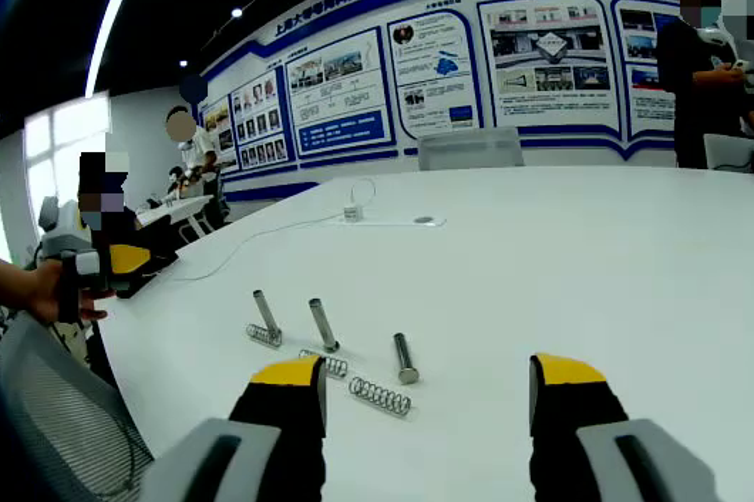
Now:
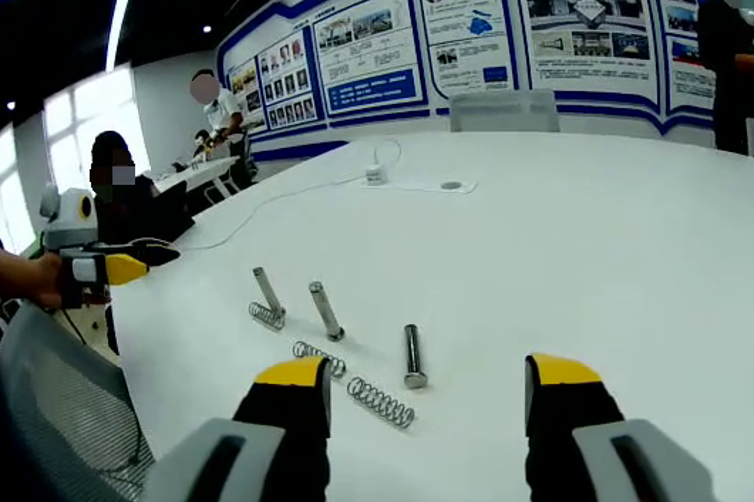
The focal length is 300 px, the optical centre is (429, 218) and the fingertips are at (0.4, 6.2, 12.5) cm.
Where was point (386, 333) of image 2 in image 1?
[377, 340]
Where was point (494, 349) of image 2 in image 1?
[483, 354]
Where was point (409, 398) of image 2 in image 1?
[404, 391]
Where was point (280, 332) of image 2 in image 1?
[279, 348]
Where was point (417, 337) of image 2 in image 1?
[405, 343]
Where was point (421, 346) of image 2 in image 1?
[411, 351]
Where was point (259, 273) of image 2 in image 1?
[258, 295]
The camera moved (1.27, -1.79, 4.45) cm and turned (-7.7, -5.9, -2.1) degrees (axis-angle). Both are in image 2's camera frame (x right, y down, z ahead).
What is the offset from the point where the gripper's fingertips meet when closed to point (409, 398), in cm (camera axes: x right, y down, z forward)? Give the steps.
In image 1: (404, 391)
Lens distortion: significant, but it mostly cancels in the depth
With the camera's turn undone = (404, 391) rotated by (7.7, 5.9, 2.1) degrees = (430, 340)
Parallax in y = 340 - 398 = -58 px
Pixels from centre = 340 - 218 = 122 px
Depth = (focal length · move down - pixels from centre · move ahead) / parallax = (300 · (-1.79) - 122 · 4.45) / (-58) = (-537 - 542.9) / (-58) = -1079.9 / (-58) = 18.6 cm
Right of the camera ≈ -1.4 cm
Down from the camera ≈ 12.8 cm
From the fingertips = (right, down, depth) - fingertips = (-1.4, 12.8, 18.6) - (0.4, 6.2, 12.5) = (-1.8, 6.6, 6.1) cm
If I closed now, would that point be between the fingertips? no
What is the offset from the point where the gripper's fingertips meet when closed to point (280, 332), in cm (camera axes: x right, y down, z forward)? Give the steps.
In image 1: (279, 348)
Lens distortion: too large to triangulate
Depth ≈ 25.8 cm
Right of the camera ≈ -14.8 cm
Down from the camera ≈ 11.3 cm
From the fingertips = (right, down, depth) - fingertips = (-14.8, 11.3, 25.8) - (0.4, 6.2, 12.5) = (-15.2, 5.1, 13.3) cm
If I closed now, would that point be between the fingertips? no
